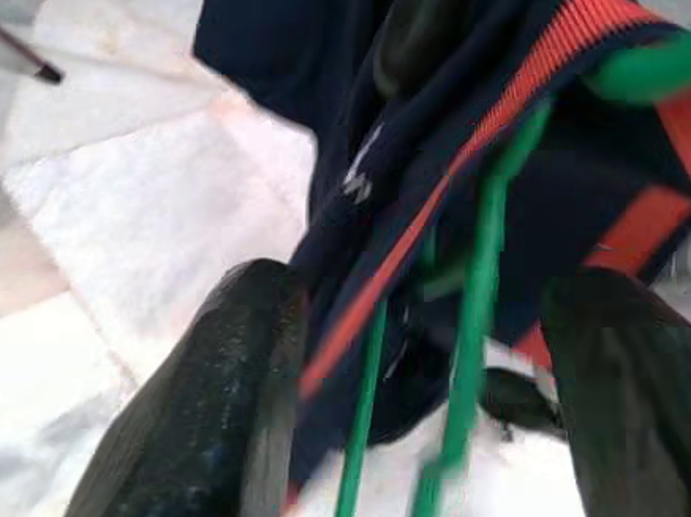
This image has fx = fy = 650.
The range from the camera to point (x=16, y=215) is 95.2 cm.
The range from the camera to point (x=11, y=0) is 109.4 cm.
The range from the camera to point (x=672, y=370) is 6.5 cm.
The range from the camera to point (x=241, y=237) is 94.7 cm.
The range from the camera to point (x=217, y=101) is 103.3 cm.
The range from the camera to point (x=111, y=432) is 6.4 cm.
